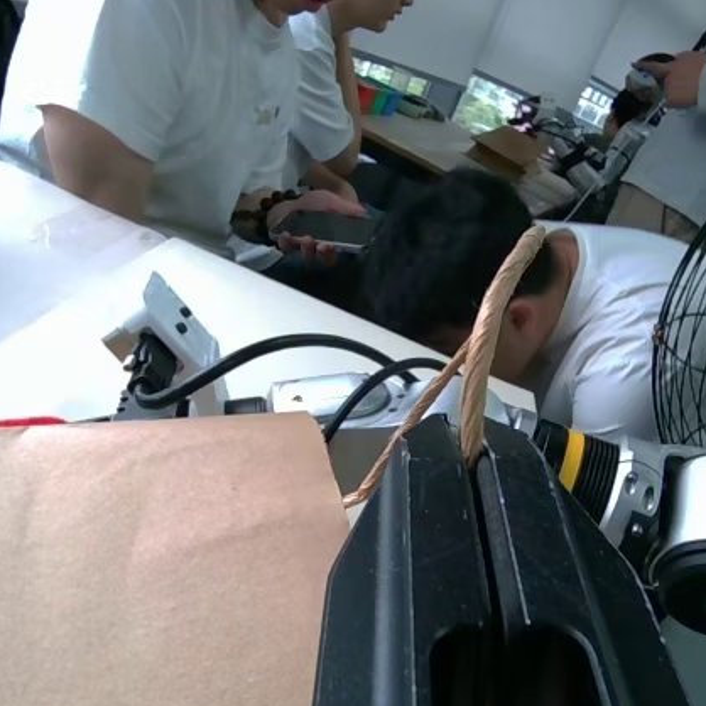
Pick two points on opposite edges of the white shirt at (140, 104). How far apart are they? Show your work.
True span ≈ 33.8 cm
Opposite edges: (9, 79), (288, 133)
Span in the image = √((288 − 9)² + (133 − 79)²) = 284 px
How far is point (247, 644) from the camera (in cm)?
12.1
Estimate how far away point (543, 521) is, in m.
0.068
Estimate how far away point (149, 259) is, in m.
0.597
